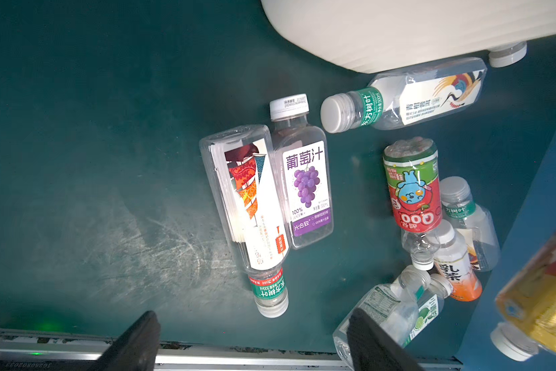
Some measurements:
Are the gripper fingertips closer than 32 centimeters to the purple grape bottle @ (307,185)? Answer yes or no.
yes
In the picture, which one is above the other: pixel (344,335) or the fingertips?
the fingertips
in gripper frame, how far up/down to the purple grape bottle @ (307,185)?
down: 2.7 centimeters
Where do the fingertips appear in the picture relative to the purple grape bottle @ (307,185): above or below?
below
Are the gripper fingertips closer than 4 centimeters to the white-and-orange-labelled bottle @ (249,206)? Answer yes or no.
no
